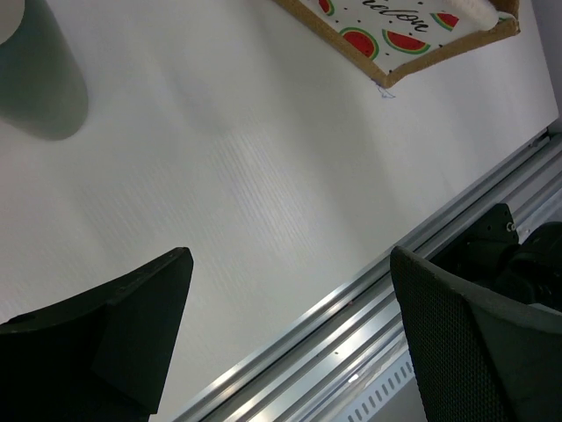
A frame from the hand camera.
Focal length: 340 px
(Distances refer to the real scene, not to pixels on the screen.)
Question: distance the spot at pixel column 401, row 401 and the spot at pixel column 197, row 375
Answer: about 274 mm

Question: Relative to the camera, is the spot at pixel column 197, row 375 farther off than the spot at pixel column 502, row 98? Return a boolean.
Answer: false

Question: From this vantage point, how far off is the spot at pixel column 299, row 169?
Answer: about 353 mm

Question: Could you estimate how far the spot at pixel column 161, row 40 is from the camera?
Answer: about 292 mm

